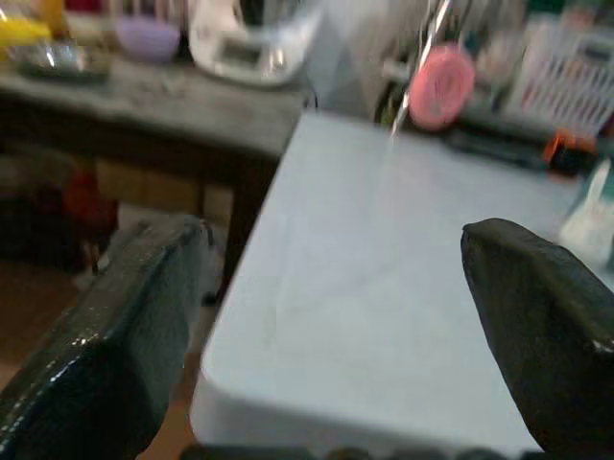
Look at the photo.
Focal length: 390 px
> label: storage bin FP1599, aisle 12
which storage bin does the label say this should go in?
bin FP1599
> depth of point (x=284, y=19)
Looks like 926 mm.
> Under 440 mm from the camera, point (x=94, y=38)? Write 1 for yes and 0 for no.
0
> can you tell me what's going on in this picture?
it's a blurry view past two dark gripper fingers of a mostly empty white table, with a cluttered brown table behind it on the left and various items along the back.
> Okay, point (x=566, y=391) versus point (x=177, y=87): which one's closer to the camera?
Point (x=566, y=391), I think.
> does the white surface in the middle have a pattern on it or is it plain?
it looks plain, with no clear pattern on it.
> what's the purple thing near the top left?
a bowl, by the look of it
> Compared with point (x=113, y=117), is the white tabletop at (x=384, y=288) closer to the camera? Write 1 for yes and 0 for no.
1
